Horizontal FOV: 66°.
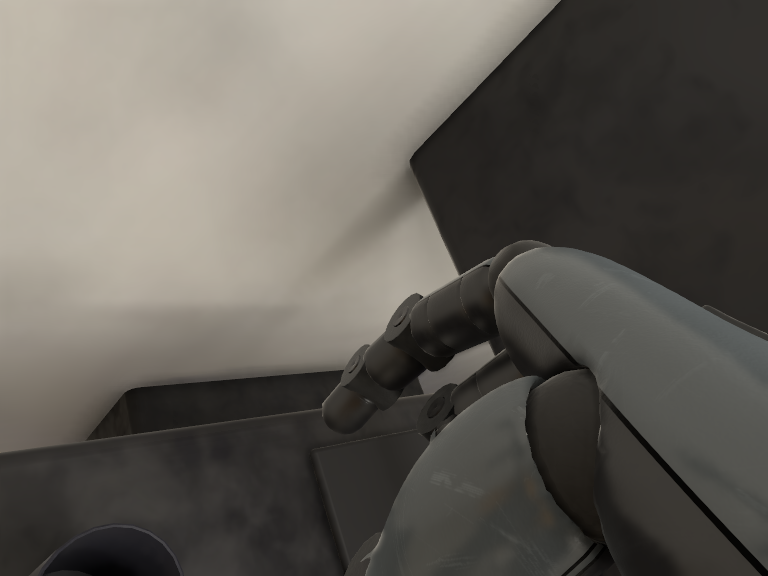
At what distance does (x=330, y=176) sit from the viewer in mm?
495

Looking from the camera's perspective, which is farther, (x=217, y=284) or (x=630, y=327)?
(x=217, y=284)

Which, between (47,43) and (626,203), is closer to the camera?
(47,43)

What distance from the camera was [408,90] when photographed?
1.426 ft

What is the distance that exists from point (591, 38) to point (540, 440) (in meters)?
0.38

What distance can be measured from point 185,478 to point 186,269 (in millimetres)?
199

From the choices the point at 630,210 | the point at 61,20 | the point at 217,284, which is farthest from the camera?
the point at 217,284

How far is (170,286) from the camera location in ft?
1.84

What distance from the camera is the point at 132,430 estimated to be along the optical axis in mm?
728

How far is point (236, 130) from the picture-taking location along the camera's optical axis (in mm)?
411

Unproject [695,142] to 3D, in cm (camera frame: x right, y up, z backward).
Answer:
(17.9, 8.4, -34.1)

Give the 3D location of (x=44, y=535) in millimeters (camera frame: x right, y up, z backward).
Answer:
(-204, -148, -356)

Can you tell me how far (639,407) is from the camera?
0.07m

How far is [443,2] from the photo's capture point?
14.72 inches

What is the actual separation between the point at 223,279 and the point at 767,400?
1.829ft

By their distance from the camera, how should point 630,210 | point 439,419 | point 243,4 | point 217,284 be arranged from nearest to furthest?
point 439,419 → point 243,4 → point 630,210 → point 217,284

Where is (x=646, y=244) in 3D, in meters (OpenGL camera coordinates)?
(0.159, 0.026, -0.360)

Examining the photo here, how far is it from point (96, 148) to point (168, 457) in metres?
0.22

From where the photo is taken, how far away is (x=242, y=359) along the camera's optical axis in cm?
78.6

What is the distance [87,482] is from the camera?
1.263 ft

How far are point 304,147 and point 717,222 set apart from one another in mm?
283

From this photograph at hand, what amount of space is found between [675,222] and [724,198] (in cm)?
2.8

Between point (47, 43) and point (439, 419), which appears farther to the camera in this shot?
point (47, 43)
